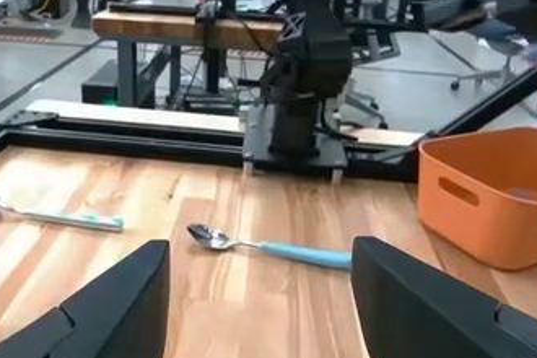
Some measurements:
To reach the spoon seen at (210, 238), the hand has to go left.
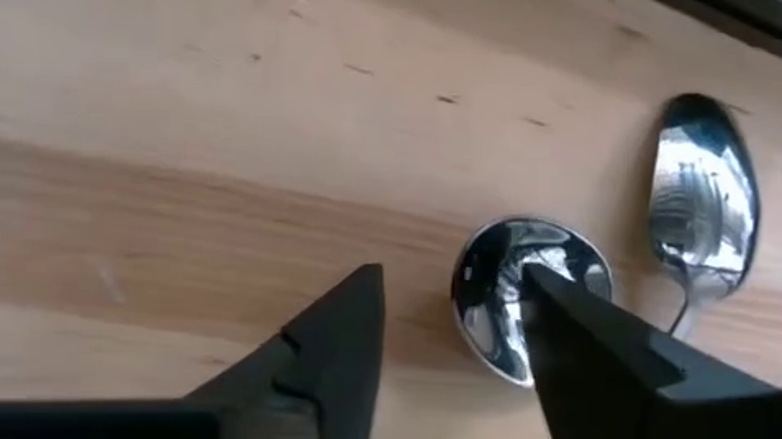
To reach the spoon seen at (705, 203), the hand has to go right.
